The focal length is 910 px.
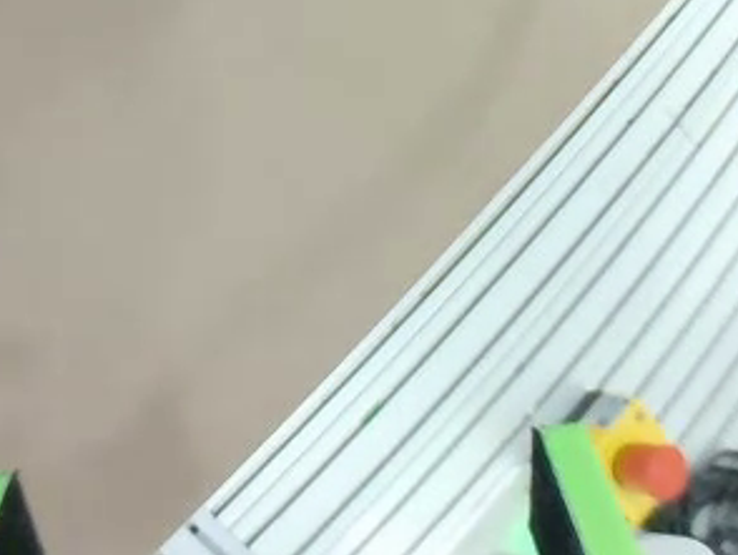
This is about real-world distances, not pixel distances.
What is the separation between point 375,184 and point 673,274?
347 millimetres

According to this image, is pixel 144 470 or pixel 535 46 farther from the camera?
pixel 535 46

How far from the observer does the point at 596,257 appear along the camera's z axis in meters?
0.687

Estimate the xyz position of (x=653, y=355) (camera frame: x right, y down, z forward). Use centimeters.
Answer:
(22.8, 6.4, 70.4)

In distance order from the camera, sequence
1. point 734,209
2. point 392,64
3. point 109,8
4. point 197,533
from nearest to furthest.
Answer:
point 109,8, point 392,64, point 197,533, point 734,209

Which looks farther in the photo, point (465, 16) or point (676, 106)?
point (676, 106)

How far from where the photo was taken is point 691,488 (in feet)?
2.294

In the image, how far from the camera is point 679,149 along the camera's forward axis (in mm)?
721

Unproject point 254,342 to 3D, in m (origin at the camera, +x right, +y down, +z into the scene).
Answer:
(-0.056, 0.033, 0.448)

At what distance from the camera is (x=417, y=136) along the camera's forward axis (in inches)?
19.04

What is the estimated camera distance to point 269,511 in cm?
59.3

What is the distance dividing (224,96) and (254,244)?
0.250 ft

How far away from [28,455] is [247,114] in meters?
0.201

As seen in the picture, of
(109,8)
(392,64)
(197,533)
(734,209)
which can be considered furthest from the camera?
(734,209)

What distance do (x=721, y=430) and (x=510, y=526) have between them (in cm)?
21.6

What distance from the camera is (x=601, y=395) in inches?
25.85

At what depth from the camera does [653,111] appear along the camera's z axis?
0.713 metres

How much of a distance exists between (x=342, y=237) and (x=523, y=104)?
0.442ft

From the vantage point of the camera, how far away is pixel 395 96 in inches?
18.88

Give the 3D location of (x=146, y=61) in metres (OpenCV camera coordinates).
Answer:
(-0.109, -0.107, 0.432)

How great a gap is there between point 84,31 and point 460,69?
20.5 cm

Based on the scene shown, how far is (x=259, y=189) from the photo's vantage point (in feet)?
1.482

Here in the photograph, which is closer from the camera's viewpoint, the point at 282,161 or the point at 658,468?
the point at 282,161
